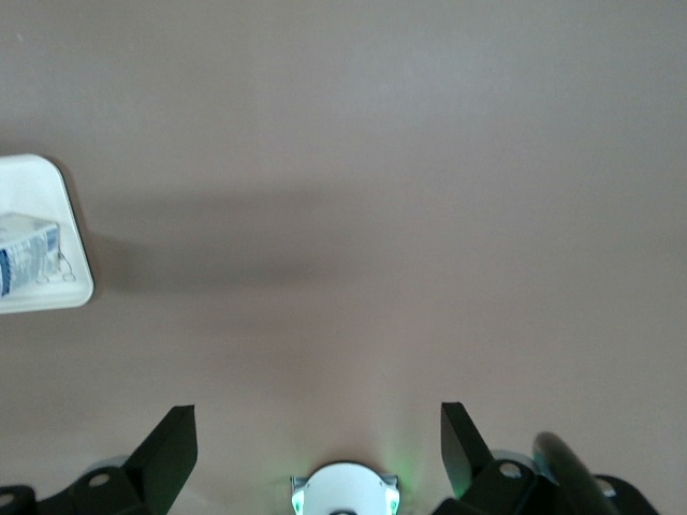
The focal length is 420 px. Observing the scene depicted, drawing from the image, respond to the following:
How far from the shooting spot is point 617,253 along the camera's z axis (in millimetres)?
593

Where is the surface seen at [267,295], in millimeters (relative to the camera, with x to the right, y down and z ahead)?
(-116, 54, 616)

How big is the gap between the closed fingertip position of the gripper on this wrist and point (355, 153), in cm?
44.0

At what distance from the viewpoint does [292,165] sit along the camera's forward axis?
56.0 centimetres

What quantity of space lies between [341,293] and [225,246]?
18.0 centimetres

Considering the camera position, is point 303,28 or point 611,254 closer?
point 303,28

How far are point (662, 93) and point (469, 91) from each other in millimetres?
248

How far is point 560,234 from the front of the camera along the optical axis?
58.5cm

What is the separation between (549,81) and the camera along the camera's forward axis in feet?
1.724

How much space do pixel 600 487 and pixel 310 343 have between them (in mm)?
562

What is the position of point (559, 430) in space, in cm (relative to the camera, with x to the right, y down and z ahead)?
(35.6, 28.6, 68.5)

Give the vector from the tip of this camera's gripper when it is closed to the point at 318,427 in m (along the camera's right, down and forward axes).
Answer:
(-0.035, 0.220, 0.523)

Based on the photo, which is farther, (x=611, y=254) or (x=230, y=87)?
(x=611, y=254)

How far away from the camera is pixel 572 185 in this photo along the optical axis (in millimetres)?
565

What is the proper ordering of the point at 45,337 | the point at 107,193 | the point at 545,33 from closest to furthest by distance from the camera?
the point at 545,33 → the point at 107,193 → the point at 45,337

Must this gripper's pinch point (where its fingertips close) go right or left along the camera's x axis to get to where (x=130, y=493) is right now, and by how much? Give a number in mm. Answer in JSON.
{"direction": "left", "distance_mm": 41}

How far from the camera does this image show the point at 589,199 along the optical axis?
57.0 cm

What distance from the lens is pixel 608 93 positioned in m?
0.529

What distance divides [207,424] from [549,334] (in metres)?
0.566

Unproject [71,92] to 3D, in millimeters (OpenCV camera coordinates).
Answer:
(-356, -216, 534)

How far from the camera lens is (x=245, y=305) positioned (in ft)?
2.037

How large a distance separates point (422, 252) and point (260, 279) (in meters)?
0.238

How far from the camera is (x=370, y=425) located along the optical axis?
0.685 m

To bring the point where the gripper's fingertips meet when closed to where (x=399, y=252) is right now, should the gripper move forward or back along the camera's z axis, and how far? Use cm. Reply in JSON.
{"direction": "forward", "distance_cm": 43.1}

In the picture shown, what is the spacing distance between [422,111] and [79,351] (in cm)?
62.7

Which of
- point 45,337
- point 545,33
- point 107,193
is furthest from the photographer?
point 45,337

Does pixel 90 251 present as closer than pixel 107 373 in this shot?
Yes
